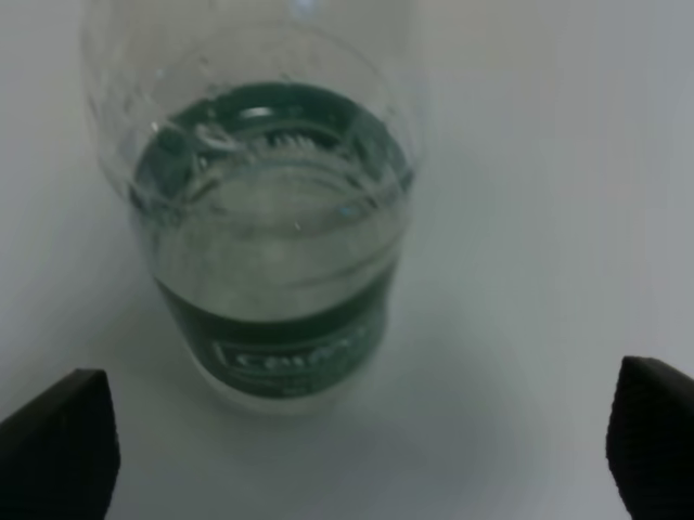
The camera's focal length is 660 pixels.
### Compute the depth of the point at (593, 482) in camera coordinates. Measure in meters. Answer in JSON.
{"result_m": 0.169}

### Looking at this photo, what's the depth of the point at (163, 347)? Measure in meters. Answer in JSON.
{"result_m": 0.175}

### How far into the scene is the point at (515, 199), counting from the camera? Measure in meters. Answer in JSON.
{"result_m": 0.210}

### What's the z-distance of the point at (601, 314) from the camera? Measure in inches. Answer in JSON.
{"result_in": 7.6}

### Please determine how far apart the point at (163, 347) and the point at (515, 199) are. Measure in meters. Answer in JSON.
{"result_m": 0.116}

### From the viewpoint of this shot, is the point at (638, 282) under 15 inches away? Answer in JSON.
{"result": true}

